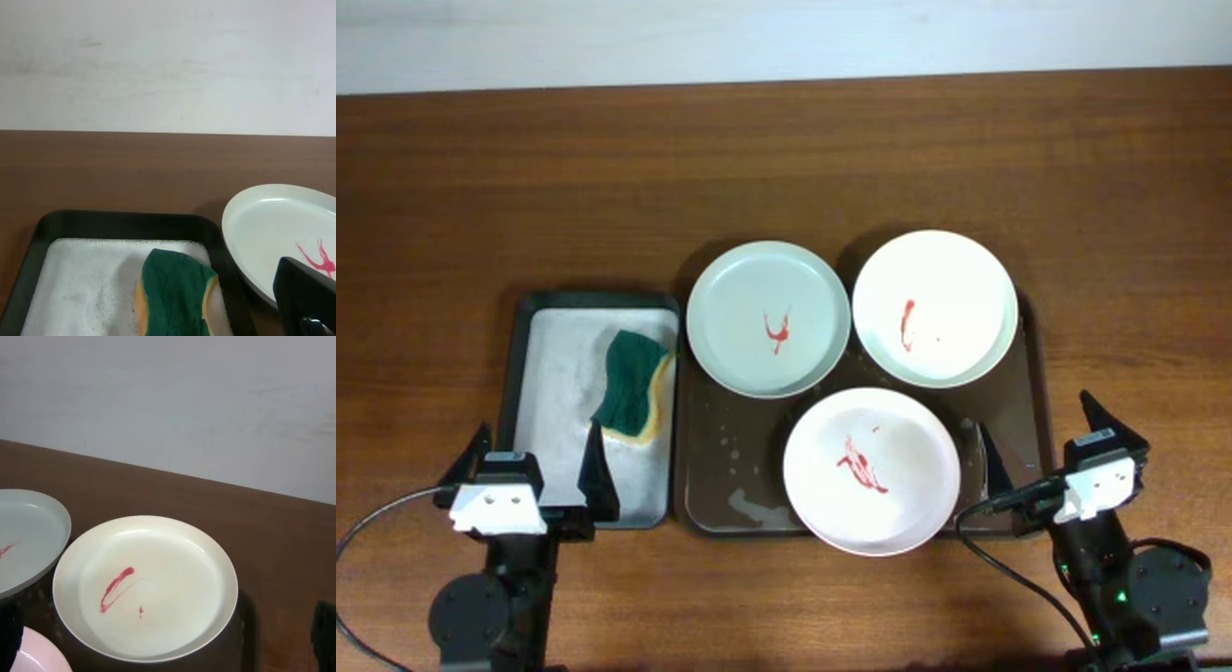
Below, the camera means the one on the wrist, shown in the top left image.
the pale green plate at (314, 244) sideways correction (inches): right 8.3
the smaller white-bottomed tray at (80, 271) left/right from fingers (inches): left 1.9
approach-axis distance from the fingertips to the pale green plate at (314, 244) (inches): 7.7
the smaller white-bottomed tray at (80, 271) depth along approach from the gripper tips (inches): 6.2
